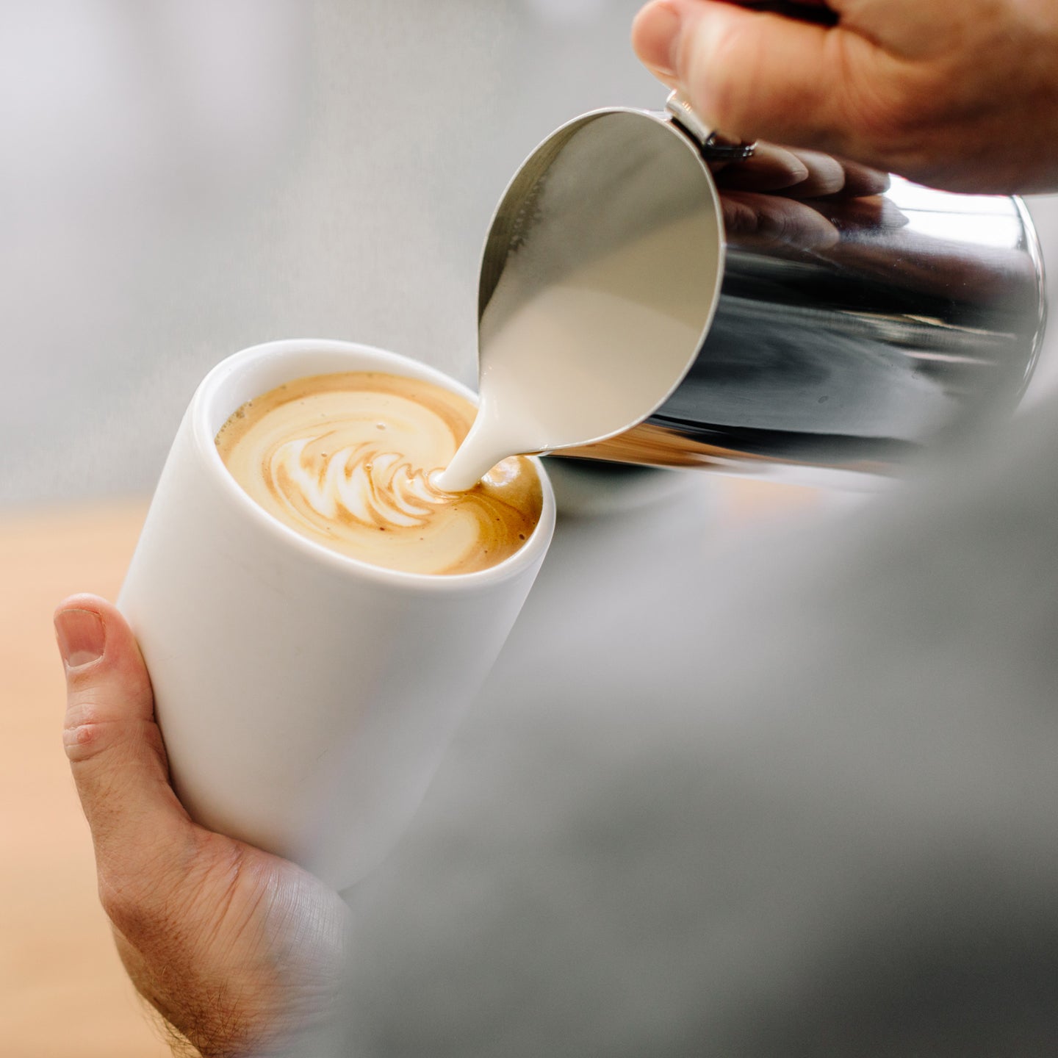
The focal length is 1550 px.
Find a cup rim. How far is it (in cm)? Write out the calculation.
Location: (325, 551)
Edges: (204, 380), (528, 567)
Apparent span = √((528 − 204)² + (567 − 380)²) = 374 px
Real span ≈ 7.9 cm
Distance = focal length × real span / apparent span = 1550 × 7.9 / 374 = 32.7 cm
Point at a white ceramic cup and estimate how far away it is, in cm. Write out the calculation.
Location: (305, 646)
Edges: (237, 353), (355, 878)
Apparent span = √((355 − 237)² + (878 − 353)²) = 538 px
Real span ≈ 11.4 cm
Distance = focal length × real span / apparent span = 1550 × 11.4 / 538 = 32.8 cm
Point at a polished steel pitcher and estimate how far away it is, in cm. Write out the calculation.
Location: (796, 300)
Edges: (499, 203), (1028, 377)
Apparent span = √((1028 − 499)² + (377 − 203)²) = 557 px
Real span ≈ 11.7 cm
Distance = focal length × real span / apparent span = 1550 × 11.7 / 557 = 32.6 cm
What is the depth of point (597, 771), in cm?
26.7
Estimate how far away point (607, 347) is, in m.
0.335
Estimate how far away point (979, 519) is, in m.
0.251
